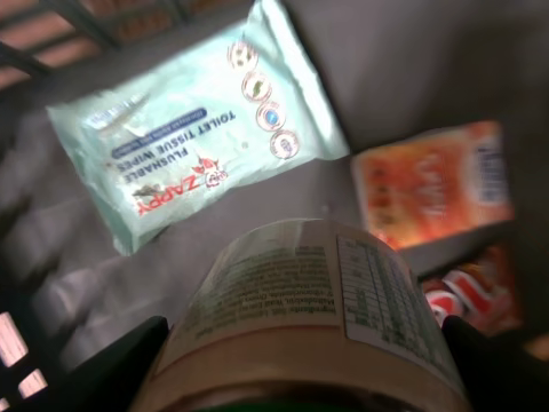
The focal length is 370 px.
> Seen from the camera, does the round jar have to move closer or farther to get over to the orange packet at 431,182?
farther
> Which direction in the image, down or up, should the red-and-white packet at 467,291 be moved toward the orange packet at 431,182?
up
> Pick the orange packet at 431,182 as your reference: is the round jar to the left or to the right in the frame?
left
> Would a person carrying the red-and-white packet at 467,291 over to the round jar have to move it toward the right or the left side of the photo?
left
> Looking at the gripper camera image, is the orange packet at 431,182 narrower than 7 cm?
Yes
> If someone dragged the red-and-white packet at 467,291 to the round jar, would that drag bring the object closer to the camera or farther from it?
closer
